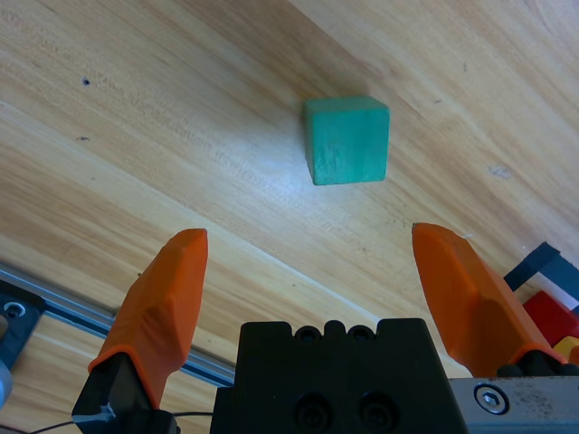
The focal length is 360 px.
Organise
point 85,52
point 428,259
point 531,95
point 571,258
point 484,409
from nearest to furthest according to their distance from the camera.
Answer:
1. point 484,409
2. point 428,259
3. point 85,52
4. point 531,95
5. point 571,258

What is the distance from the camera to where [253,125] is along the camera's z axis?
22.1 centimetres

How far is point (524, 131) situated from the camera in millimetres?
231

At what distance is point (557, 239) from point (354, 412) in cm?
28.9

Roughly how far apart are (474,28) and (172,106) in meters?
0.181

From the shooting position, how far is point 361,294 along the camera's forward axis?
0.944 ft

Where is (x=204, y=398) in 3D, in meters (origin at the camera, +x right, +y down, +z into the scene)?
(-0.081, 0.170, 0.337)

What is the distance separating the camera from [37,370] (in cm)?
30.9

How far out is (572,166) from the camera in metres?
0.245

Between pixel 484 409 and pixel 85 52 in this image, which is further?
pixel 85 52

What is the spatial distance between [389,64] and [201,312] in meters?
0.226

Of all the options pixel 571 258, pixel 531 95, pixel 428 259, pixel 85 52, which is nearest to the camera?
pixel 428 259

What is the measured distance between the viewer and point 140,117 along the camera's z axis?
0.705 feet

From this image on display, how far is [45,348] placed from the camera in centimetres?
29.7

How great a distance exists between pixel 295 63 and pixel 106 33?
0.105 meters

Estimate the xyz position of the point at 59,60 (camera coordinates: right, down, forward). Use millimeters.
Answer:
(-129, -90, 198)

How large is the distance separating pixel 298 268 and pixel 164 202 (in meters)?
0.109

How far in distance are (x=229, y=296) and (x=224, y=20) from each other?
192mm

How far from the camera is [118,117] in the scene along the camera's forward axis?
0.214 m

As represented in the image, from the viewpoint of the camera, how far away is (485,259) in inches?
10.94

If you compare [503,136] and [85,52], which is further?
[503,136]

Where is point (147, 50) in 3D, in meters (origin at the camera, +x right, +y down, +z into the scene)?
(-0.079, -0.095, 0.198)

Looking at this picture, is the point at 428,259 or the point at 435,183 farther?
the point at 435,183
